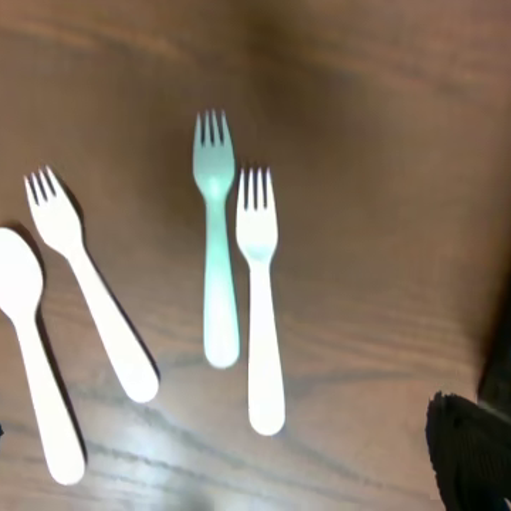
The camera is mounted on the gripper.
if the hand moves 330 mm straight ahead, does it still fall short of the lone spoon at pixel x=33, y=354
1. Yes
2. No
2
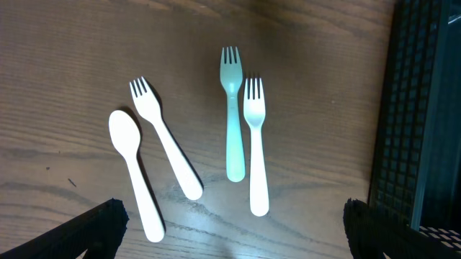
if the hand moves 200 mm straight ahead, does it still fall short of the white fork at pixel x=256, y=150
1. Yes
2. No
2
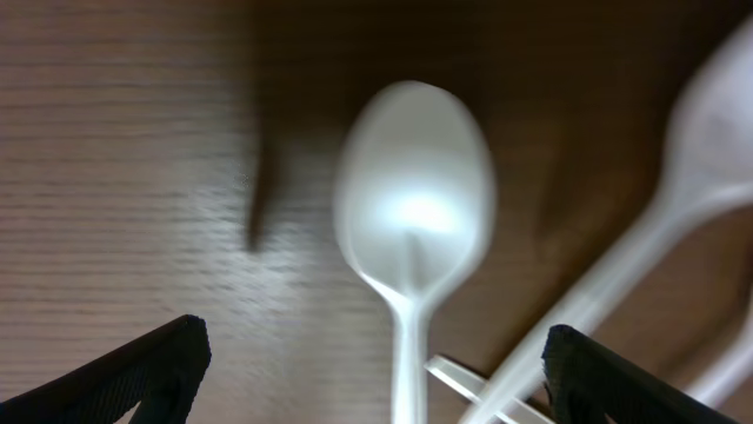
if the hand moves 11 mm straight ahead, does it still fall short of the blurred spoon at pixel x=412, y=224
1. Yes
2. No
1
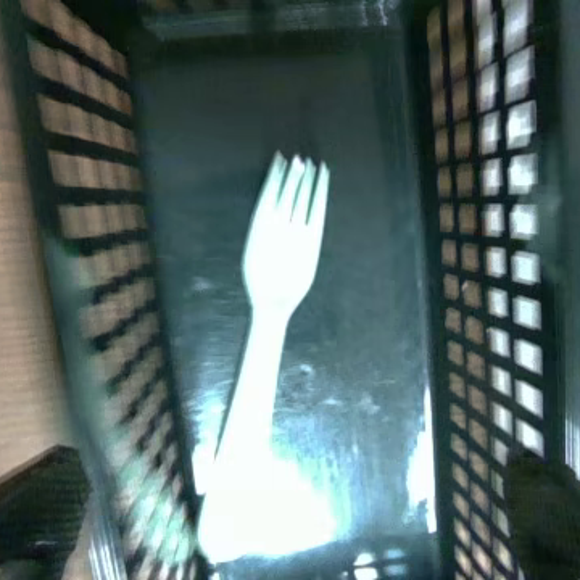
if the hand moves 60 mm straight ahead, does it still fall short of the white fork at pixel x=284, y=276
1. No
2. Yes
2
